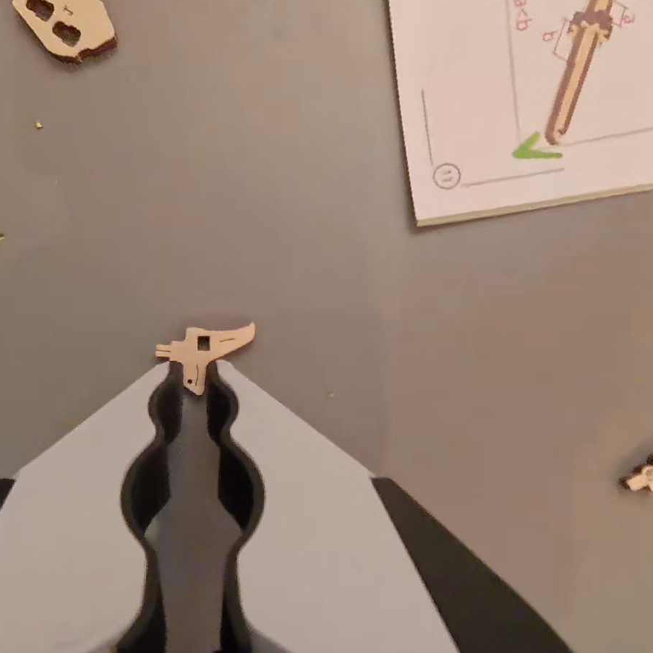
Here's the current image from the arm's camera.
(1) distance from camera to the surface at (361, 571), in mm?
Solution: Estimated at 77 millimeters.
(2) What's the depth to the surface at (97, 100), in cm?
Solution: The surface at (97, 100) sits about 15.7 centimeters away.
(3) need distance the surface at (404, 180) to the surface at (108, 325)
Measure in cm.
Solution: About 8.5 centimeters.
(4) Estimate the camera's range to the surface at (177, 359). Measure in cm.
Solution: 15.0 centimeters or so.
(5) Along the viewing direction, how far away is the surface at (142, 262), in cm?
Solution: Depth: 15.4 centimeters.
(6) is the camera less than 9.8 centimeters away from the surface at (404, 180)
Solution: no
